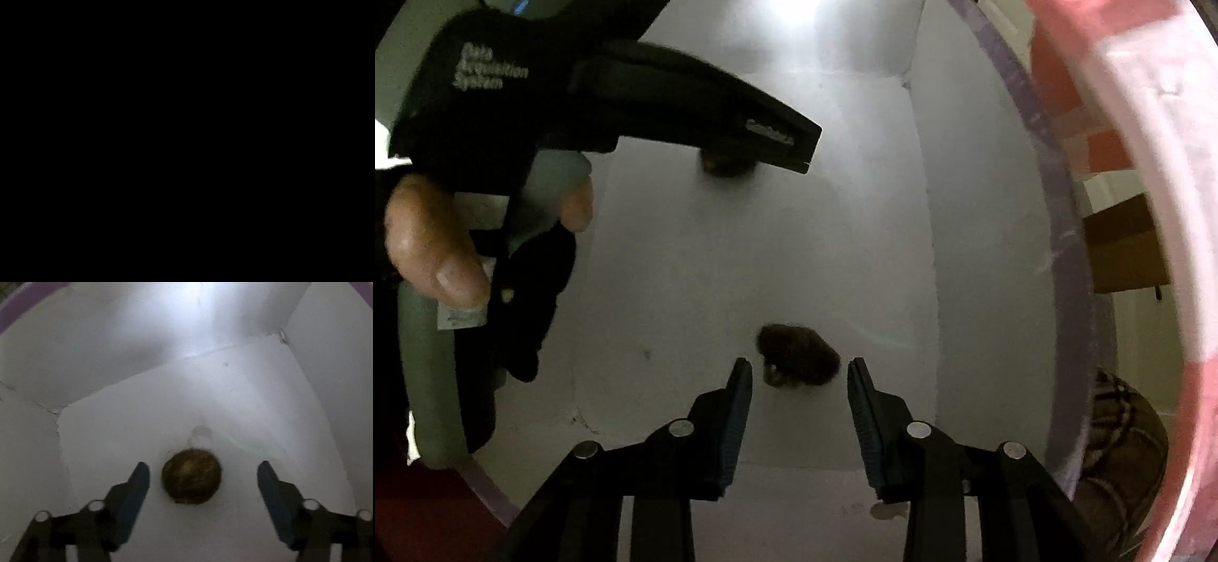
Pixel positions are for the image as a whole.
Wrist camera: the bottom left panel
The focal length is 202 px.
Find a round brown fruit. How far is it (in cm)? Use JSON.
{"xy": [191, 477], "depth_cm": 14.0}
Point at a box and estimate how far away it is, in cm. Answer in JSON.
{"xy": [139, 337], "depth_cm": 13.8}
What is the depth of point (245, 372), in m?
0.187
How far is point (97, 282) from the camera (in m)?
0.080
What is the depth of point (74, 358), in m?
0.118
